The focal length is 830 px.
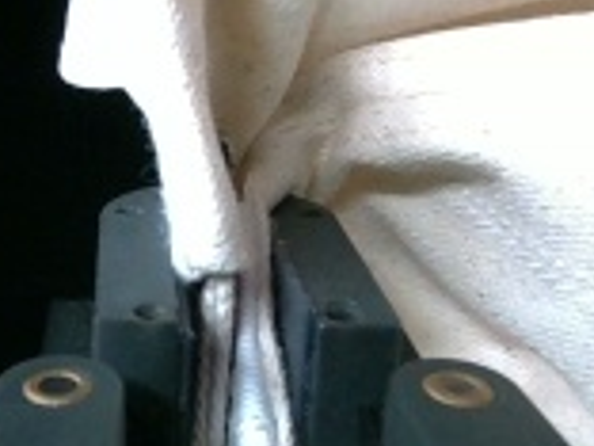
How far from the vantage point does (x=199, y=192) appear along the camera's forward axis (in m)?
0.089

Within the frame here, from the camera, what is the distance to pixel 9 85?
1.087m

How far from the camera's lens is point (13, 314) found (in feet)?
3.723

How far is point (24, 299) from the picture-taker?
44.98 inches

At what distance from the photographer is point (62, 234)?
1165 mm

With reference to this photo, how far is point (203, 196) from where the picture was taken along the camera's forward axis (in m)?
0.089

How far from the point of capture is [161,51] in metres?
0.087

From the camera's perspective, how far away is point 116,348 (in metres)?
0.083
